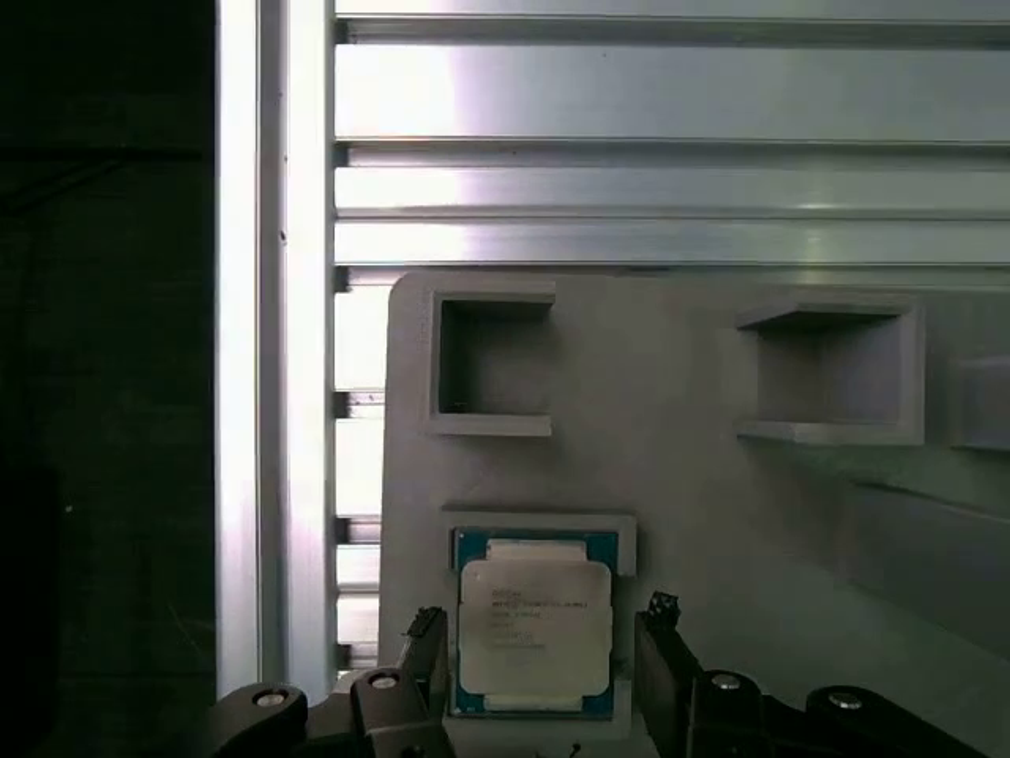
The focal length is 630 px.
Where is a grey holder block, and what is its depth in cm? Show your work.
Position in the image: (840, 356)
Opposite edges: (758, 369), (923, 369)
Size in the image = 923 - 758 = 165 px
Real size ~ 4.7 cm
Depth = focal length * real size / size in the image = 630 * 4.7 / 165 = 17.9 cm
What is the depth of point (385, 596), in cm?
19.2
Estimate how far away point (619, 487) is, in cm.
19.3
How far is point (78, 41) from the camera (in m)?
1.01
